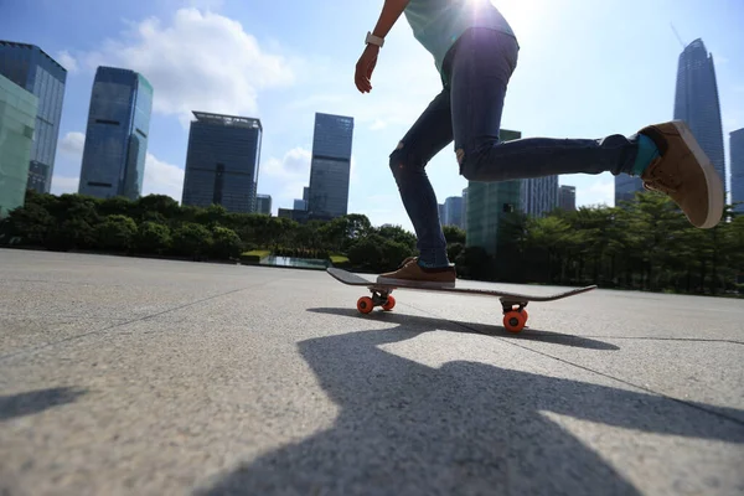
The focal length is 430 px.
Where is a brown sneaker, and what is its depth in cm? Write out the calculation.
Pixel: (685, 174)
Endpoints: (656, 124), (714, 226)
Size in pixels = √((714 − 656)² + (226 − 124)²) = 117 px
True size ≈ 27.0 cm
Depth = focal length × true size ÷ size in pixels = 430 × 27.0 ÷ 117 = 99.2 cm
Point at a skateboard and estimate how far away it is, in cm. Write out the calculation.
Pixel: (505, 296)
Endpoints: (326, 269), (592, 289)
Size in pixels = √((592 − 326)² + (289 − 269)²) = 267 px
True size ≈ 76.0 cm
Depth = focal length × true size ÷ size in pixels = 430 × 76.0 ÷ 267 = 122.4 cm
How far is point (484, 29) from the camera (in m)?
1.152
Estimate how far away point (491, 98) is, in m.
1.126
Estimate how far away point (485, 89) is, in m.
1.123
